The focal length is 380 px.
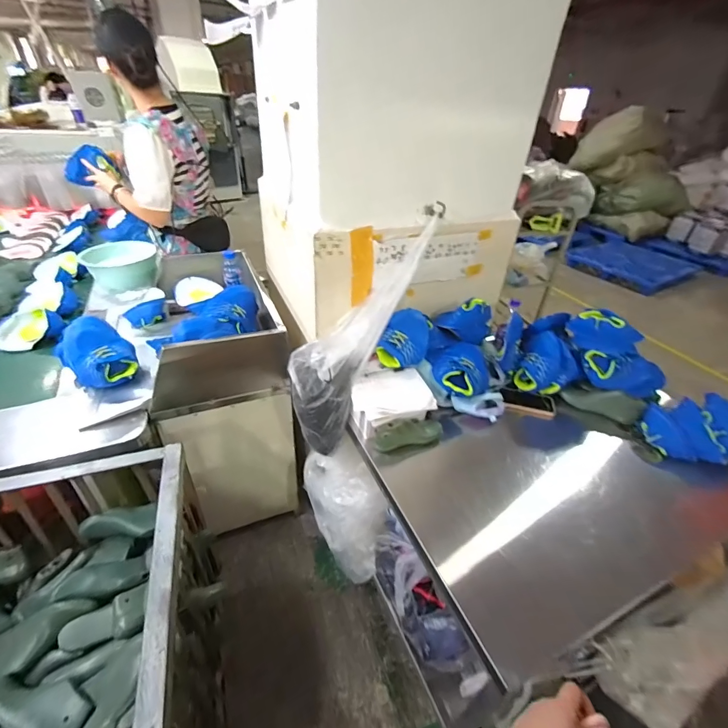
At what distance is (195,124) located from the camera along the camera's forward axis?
1.467 metres

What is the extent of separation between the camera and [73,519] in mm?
928

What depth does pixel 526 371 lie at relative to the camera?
1.137 m

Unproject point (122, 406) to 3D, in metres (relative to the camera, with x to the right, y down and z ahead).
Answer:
(-0.684, 0.121, 1.066)

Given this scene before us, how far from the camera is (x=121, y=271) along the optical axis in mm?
1795

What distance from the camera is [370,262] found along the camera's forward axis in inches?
39.65

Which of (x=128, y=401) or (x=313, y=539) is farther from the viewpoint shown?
(x=313, y=539)

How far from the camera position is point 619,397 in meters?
1.040

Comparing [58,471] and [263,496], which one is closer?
[58,471]

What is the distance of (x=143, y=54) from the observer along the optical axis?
1.207 metres

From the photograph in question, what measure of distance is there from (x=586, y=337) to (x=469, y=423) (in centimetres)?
43.3

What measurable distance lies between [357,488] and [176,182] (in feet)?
4.302

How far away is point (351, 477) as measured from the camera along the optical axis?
114.4cm

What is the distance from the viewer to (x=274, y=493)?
1.515 m

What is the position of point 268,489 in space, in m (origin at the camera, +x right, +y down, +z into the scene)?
(-0.377, 0.498, 1.491)

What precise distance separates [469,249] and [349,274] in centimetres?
38.5

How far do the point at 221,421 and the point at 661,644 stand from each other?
4.352ft

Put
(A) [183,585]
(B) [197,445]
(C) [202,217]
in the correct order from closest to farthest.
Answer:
1. (A) [183,585]
2. (B) [197,445]
3. (C) [202,217]

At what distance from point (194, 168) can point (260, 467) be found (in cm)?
118.7

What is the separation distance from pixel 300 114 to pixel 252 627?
1586mm

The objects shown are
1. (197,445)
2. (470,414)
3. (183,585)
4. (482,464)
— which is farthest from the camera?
(197,445)

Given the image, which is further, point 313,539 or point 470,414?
point 313,539

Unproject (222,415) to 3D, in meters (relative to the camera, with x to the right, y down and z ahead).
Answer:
(-0.448, 0.162, 1.191)
